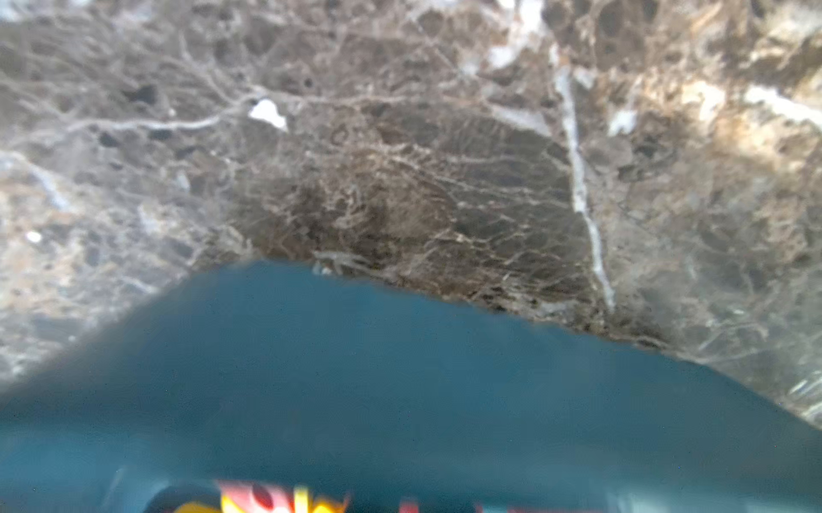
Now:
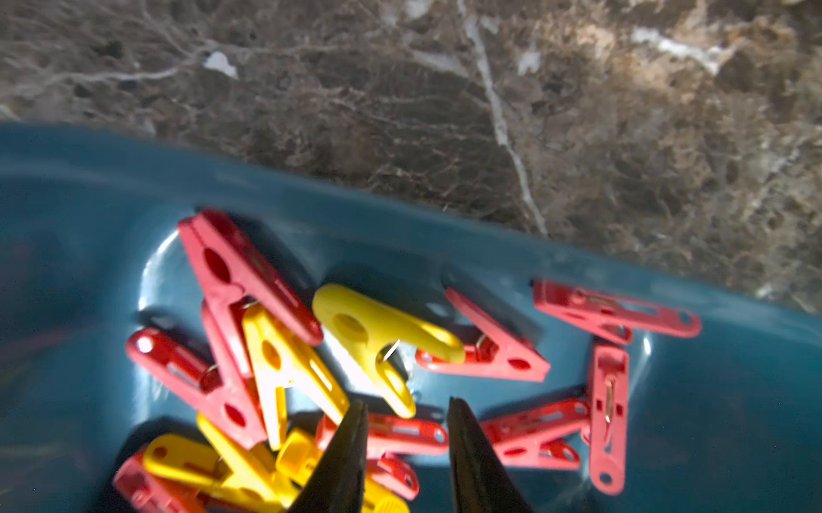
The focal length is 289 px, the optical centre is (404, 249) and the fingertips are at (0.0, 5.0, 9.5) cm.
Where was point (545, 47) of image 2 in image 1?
[643, 105]
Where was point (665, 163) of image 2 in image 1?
[757, 236]
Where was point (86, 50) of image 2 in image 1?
[115, 94]
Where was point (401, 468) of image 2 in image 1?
out of view
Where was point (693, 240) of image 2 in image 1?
[773, 317]
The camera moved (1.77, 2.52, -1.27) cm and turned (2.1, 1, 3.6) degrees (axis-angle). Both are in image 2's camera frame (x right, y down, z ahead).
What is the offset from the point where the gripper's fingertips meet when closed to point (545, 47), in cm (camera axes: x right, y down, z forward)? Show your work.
Same point in image 1: (643, 105)
Lens distortion: small
With the camera's turn undone = (643, 105) rotated by (-2.1, -1, -3.6) degrees = (622, 106)
Shift in x = 622 - 545 = 77 px
Pixels from centre = 622 - 404 = 218 px
Depth = (focal length * move right - pixels from centre * move ahead) / shift = (289 * 1.77 - 218 * (-1.27)) / 77 = (511.53 - (-276.86)) / 77 = 788.39 / 77 = 10.2 cm
Right of the camera ~ 5.0 cm
Down from the camera ~ -6.7 cm
Offset = (right, down, depth) - fingertips = (5.0, -6.7, 10.2) - (0.0, 5.0, 9.5) = (5.0, -11.7, 0.7) cm
Is that point where the fingertips would close? no
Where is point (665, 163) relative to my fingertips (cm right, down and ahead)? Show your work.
Same point in image 1: (757, 236)
Lens distortion: small
With the camera's turn undone = (757, 236) rotated by (-2.1, -1, -3.6) degrees = (743, 225)
Shift in x = 743 - 665 = 78 px
Pixels from centre = 743 - 404 = 339 px
Depth = (focal length * move right - pixels from centre * move ahead) / shift = (289 * 1.77 - 339 * (-1.27)) / 78 = (511.53 - (-430.53)) / 78 = 942.06 / 78 = 12.1 cm
Right of the camera ~ 11.0 cm
Down from the camera ~ -3.4 cm
Offset = (right, down, depth) - fingertips = (11.0, -3.4, 12.1) - (0.0, 5.0, 9.5) = (11.0, -8.4, 2.6) cm
Is that point where the fingertips would close? no
